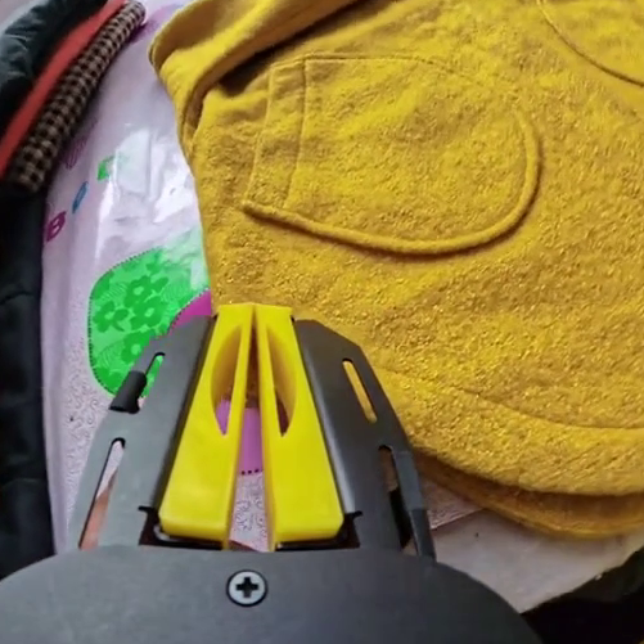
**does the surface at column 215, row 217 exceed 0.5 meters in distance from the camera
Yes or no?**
No.

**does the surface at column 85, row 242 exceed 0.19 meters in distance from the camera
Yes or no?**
Yes.

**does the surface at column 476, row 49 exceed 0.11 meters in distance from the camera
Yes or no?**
Yes.

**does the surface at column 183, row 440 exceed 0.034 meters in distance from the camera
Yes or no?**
Yes.

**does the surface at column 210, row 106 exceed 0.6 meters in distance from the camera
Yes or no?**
No.

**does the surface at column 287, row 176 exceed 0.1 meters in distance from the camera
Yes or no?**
Yes.

